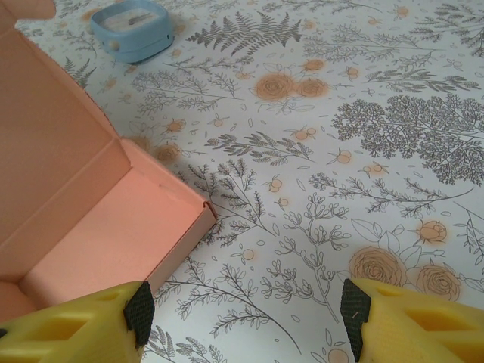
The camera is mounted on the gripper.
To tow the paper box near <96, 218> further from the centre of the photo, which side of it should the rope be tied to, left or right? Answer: left
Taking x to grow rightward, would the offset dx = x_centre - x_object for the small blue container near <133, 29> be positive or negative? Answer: positive
